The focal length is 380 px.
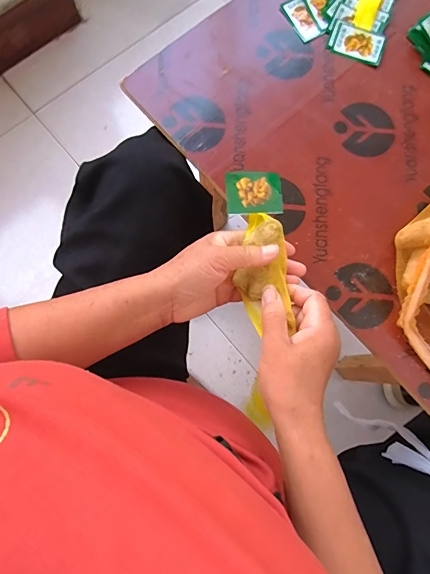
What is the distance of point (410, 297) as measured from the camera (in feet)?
1.246

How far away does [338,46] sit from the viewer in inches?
18.68

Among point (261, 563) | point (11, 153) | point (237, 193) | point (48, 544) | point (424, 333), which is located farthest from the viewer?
point (11, 153)

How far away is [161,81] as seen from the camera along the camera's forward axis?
1.498 ft

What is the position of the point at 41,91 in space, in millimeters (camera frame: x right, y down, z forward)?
(-439, -495, 974)

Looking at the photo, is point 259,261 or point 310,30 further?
point 310,30

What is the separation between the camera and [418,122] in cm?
45.8

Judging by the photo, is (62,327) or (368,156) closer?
(62,327)

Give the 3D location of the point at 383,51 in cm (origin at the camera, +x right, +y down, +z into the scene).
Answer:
(20.8, -29.1, 47.4)

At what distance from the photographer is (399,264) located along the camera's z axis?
0.407 meters

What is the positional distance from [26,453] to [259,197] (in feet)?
0.938

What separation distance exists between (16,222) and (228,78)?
0.677 meters

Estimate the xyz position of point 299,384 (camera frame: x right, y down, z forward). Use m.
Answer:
(0.068, 0.078, 0.309)

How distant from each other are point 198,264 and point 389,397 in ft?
2.245

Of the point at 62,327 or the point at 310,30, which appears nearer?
the point at 62,327

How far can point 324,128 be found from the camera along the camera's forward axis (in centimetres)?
45.2

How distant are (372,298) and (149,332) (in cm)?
23.8

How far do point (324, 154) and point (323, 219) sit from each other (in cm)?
8.0

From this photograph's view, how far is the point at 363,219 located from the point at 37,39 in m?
1.006

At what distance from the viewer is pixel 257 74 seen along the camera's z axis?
46.8 centimetres

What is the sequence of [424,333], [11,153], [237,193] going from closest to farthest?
[237,193], [424,333], [11,153]

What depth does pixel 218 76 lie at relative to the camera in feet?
1.532

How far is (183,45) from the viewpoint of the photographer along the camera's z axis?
0.472 m
